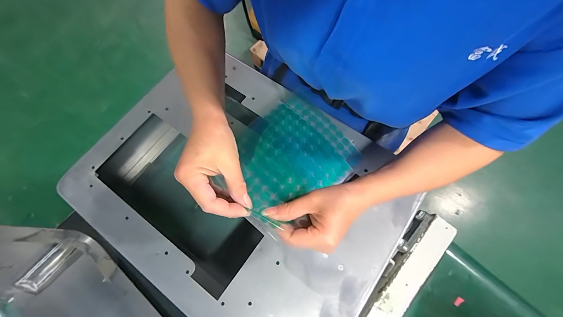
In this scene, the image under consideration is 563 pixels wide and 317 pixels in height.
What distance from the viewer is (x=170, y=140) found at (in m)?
0.522

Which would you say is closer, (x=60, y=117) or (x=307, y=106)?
(x=307, y=106)

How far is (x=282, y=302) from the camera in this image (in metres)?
0.319

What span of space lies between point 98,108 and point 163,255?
62.71 inches

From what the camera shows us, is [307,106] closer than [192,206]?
Yes

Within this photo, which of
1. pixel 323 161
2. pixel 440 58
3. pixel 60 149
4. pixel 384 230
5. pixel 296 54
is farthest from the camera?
pixel 60 149

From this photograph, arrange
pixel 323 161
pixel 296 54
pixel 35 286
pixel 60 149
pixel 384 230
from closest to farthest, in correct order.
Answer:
pixel 296 54, pixel 323 161, pixel 384 230, pixel 35 286, pixel 60 149

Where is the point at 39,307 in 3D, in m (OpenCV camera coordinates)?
(-0.408, 0.251, 0.423)

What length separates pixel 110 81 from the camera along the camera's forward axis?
1448 mm

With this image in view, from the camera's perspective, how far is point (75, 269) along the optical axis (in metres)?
0.468

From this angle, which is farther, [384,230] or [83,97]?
[83,97]

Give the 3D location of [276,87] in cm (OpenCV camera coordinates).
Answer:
(-0.8, -12.2, 42.9)

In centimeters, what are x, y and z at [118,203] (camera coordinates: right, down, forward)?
(-24.0, 6.6, 37.1)

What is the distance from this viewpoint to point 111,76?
145.0 centimetres

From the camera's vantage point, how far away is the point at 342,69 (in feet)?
0.828

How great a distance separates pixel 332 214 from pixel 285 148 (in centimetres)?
10.5

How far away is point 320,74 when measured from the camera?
0.919 feet

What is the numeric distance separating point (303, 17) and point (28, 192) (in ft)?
4.972

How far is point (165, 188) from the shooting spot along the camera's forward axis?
51.3cm

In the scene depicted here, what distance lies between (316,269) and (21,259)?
0.491 meters

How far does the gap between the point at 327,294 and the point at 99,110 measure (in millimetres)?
1761

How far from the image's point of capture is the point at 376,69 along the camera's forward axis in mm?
243

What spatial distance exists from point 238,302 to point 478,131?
348mm
